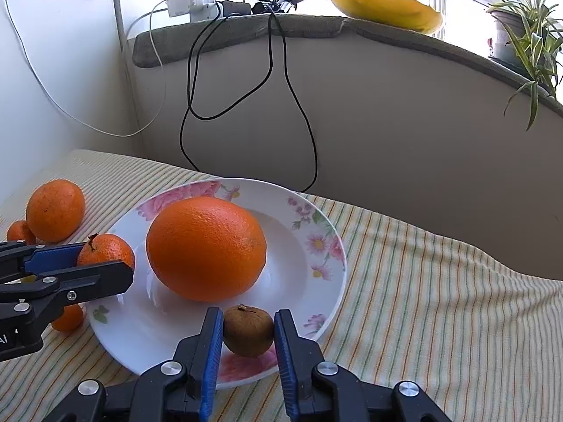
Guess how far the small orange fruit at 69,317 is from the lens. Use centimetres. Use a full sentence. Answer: From the viewpoint of this photo, the small orange fruit at 69,317 is 16.1 cm away.
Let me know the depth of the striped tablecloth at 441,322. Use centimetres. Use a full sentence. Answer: In camera coordinates, the striped tablecloth at 441,322 has a depth of 15.3 cm.
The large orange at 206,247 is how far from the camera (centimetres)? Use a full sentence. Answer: Along the camera's viewing axis, the large orange at 206,247 is 14.2 cm out.
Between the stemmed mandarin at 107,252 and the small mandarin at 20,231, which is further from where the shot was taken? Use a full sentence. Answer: Comparing the stemmed mandarin at 107,252 and the small mandarin at 20,231, the more distant object is the small mandarin.
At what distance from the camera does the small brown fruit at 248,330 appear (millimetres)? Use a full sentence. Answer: The range from the camera to the small brown fruit at 248,330 is 112 mm.
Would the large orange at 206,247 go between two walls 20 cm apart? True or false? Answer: true
